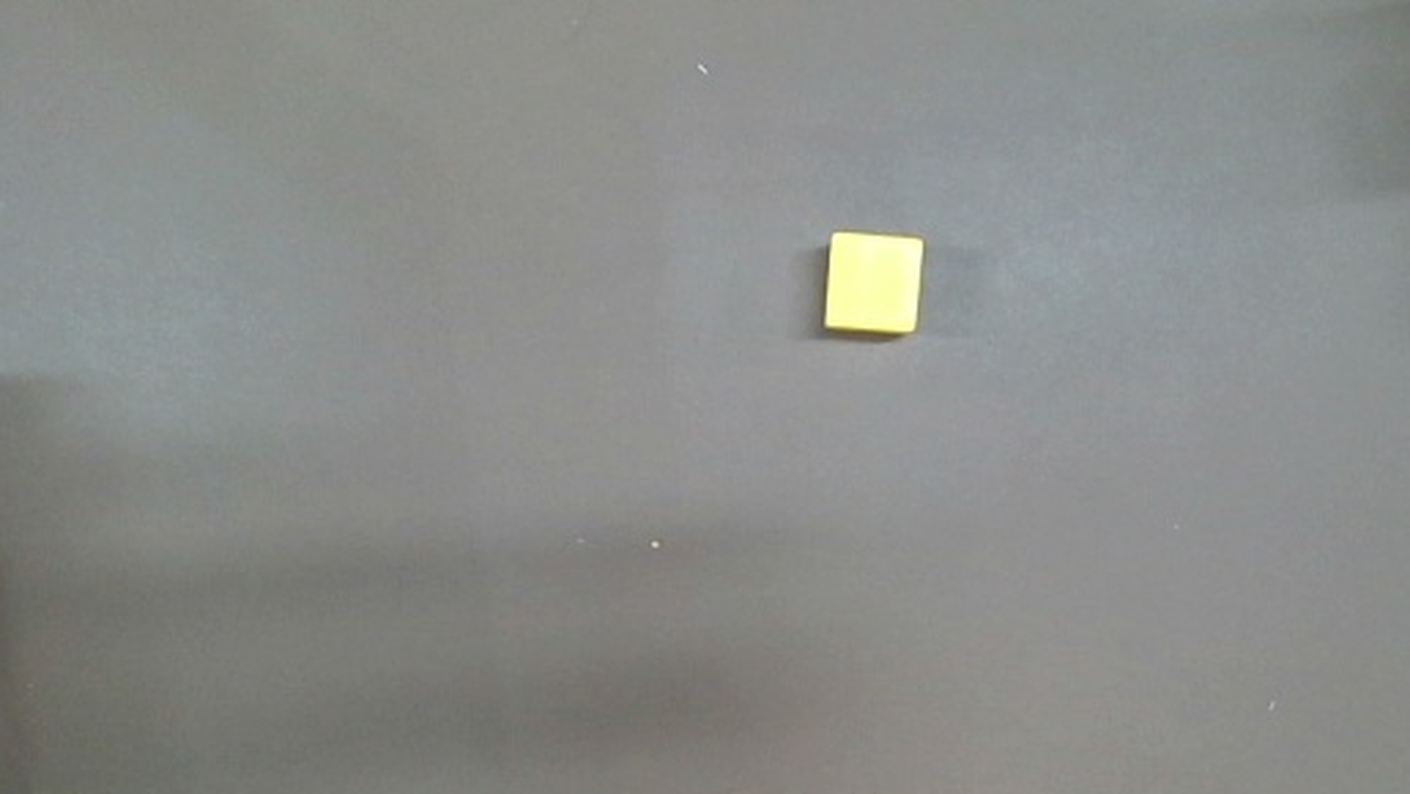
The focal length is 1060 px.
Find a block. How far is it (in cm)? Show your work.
Location: (874, 286)
Edge pixels: (868, 338), (875, 235)
Size in pixels = √((875 - 868)² + (338 - 235)²) = 103 px
True size ≈ 5.6 cm
Depth = focal length · true size / size in pixels = 1060 · 5.6 / 103 = 57.6 cm
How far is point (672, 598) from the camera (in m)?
0.65
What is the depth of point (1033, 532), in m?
0.64
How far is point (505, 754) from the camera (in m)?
0.66
